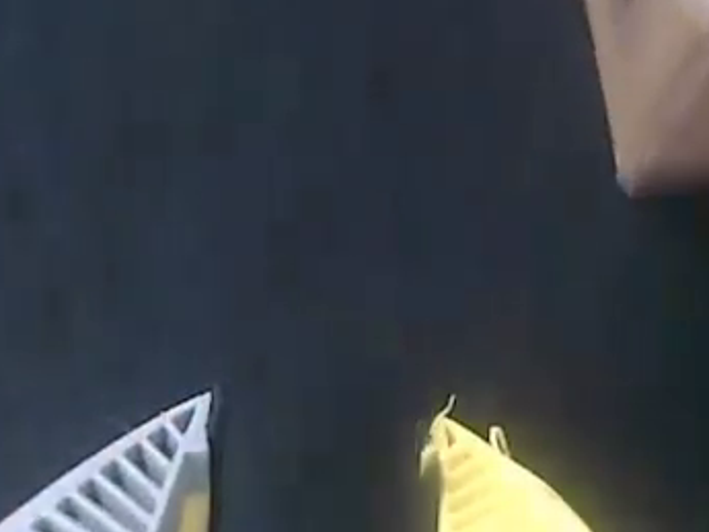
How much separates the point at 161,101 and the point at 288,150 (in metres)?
0.029

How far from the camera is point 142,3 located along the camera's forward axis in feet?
0.635

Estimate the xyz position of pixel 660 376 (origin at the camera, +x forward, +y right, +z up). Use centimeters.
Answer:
(16.7, 5.3, -1.9)

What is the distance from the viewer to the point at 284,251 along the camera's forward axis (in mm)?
177

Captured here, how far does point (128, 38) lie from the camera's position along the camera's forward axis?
0.628 ft

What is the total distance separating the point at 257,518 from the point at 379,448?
0.080ft

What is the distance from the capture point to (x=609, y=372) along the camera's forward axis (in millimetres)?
167

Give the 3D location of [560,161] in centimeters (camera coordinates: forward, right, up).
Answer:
(17.8, 3.9, 2.0)

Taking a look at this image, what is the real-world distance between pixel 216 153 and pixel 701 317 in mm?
95

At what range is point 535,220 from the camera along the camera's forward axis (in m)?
0.176

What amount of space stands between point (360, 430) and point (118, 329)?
0.049m

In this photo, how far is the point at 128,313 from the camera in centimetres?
17.5

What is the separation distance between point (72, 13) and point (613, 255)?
120 millimetres

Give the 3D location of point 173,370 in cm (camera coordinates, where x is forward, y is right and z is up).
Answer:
(17.2, -3.4, -1.9)

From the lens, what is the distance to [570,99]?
182 millimetres

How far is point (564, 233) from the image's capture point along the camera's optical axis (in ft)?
0.573

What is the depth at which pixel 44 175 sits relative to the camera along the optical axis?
0.184 metres
